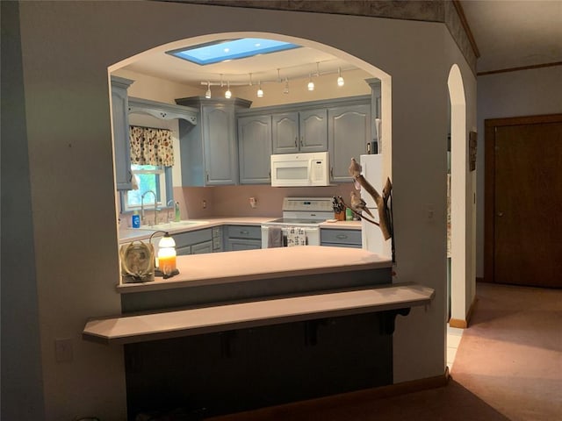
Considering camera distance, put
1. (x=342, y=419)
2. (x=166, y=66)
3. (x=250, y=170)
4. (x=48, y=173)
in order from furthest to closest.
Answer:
(x=250, y=170)
(x=166, y=66)
(x=342, y=419)
(x=48, y=173)

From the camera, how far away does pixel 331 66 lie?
4.80 metres

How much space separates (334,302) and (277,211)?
341 centimetres

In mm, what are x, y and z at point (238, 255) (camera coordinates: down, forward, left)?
(298, 2818, 281)

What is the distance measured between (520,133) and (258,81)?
3206mm

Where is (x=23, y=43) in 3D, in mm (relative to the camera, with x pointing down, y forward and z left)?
(-779, 1992, 1201)

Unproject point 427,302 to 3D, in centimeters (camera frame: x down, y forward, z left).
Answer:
(51, 238, -81)

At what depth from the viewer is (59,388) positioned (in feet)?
7.02

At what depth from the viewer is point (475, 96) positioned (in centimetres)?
435

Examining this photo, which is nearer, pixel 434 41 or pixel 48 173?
pixel 48 173

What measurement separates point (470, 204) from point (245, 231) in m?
2.50

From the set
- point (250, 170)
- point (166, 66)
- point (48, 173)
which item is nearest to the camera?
point (48, 173)

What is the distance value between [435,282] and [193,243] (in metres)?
2.79

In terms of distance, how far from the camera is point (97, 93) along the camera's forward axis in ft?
6.93

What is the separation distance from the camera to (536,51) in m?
4.33

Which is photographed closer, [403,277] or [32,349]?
[32,349]

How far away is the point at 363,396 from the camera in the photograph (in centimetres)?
266

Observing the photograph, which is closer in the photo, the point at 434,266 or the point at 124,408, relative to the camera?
the point at 124,408

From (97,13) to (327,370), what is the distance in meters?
2.33

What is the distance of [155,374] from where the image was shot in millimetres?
2297

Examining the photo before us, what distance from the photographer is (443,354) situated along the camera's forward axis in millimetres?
2842

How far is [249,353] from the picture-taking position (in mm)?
2457

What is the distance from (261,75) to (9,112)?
138 inches
